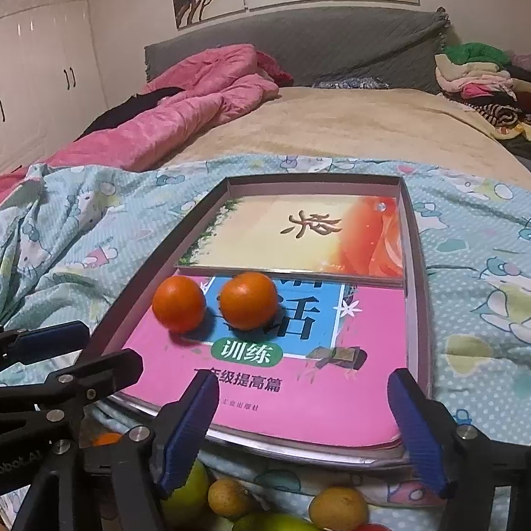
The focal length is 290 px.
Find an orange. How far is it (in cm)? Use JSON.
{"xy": [248, 301], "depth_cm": 18.7}
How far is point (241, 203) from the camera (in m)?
0.33
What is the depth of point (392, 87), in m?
1.42
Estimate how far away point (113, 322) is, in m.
0.20
